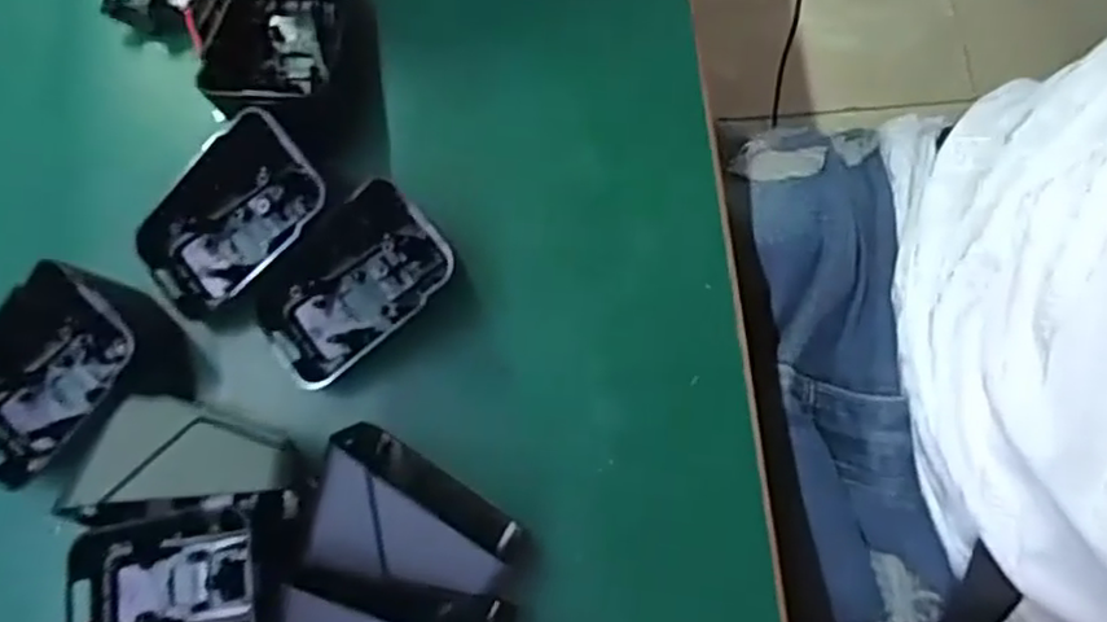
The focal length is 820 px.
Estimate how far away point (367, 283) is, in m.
0.280
